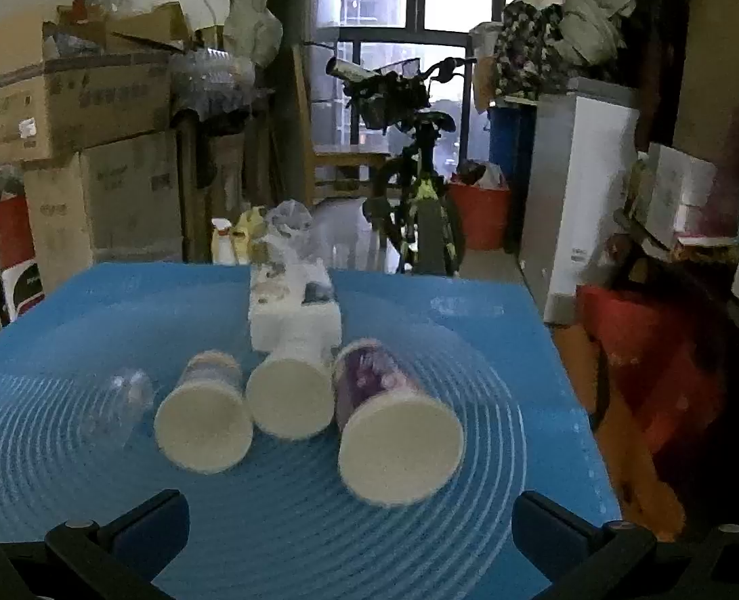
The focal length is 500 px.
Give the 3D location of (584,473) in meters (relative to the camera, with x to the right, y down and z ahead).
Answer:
(0.163, 0.125, 0.340)

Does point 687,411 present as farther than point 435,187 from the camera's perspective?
No

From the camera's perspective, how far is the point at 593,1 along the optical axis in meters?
1.58

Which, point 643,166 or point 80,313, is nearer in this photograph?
point 80,313

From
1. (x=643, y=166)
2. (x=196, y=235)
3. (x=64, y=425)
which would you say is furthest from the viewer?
(x=196, y=235)

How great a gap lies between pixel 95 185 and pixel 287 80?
126.5 cm

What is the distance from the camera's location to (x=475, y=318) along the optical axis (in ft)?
1.91

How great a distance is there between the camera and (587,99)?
130.2 centimetres

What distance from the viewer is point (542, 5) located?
70.15 inches

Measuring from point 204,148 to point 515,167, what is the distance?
1.33 meters

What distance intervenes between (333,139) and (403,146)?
1.49 m

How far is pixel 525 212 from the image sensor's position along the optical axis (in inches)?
79.80

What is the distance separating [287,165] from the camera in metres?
2.18

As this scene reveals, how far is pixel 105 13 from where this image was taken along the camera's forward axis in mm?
1406

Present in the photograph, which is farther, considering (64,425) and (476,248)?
(476,248)

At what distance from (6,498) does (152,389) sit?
16.7 cm

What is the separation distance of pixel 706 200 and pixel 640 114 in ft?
1.46

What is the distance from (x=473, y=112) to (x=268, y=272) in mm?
2608

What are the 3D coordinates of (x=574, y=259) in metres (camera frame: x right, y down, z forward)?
(0.639, -0.141, 1.499)

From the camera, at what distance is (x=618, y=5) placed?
154.9cm

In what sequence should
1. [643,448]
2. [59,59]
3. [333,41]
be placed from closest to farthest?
[643,448]
[59,59]
[333,41]

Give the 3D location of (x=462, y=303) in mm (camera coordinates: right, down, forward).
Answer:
(115, 2, 619)

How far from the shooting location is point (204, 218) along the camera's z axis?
1.58 m
